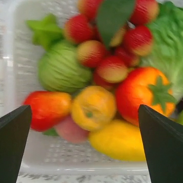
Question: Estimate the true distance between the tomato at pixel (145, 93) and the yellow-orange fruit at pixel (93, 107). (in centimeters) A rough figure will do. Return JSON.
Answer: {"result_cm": 7}

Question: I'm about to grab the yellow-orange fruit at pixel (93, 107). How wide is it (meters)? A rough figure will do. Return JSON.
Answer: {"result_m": 0.06}

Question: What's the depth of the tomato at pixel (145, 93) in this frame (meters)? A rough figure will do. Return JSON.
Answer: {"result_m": 0.24}

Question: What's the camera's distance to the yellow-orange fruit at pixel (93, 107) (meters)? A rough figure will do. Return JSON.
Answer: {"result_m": 0.26}

